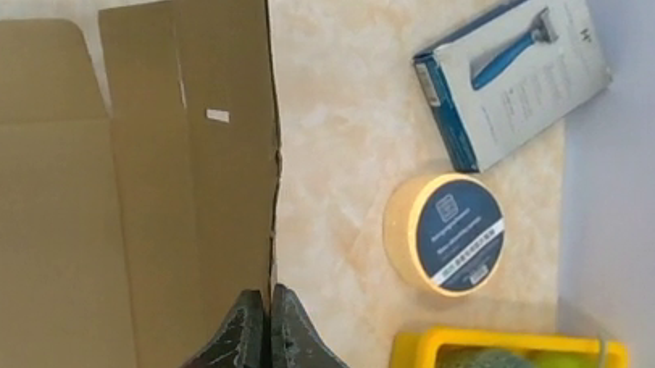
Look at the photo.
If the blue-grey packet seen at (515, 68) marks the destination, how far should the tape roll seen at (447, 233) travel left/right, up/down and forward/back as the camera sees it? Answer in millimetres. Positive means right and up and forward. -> [68, 144, 30]
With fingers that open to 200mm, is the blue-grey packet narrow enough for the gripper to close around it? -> yes
